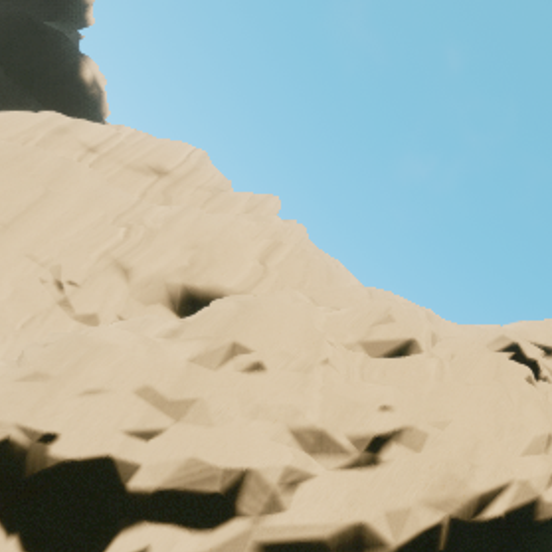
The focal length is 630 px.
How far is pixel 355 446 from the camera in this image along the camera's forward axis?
12.8m

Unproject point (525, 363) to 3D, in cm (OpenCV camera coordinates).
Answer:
(661, 232, 1570)

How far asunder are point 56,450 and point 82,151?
22708mm

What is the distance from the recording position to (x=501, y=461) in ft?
40.1

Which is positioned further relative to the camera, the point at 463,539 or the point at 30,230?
the point at 30,230

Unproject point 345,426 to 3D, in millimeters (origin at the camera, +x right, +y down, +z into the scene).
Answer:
(1502, 3097, 12932)

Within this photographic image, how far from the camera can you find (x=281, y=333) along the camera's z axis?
15061mm

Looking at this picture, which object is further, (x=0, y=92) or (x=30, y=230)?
(x=0, y=92)

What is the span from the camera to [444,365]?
1535 cm

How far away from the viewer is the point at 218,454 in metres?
12.3

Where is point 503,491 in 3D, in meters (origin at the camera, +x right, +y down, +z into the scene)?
(4.52, 4.30, 11.82)

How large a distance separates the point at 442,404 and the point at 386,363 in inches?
74.7

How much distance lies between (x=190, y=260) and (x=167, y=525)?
11783mm

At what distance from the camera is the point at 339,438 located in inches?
504

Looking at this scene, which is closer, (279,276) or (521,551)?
(521,551)

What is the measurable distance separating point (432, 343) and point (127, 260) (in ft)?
38.0

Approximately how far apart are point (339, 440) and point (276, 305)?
4.44 metres

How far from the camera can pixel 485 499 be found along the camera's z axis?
11792 mm

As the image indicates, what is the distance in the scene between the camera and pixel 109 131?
33844 millimetres

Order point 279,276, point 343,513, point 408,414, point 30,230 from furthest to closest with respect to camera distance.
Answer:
point 30,230, point 279,276, point 408,414, point 343,513

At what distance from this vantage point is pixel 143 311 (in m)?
22.3

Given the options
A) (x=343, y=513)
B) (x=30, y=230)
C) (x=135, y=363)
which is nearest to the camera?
(x=343, y=513)

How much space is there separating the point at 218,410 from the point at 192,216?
1381cm
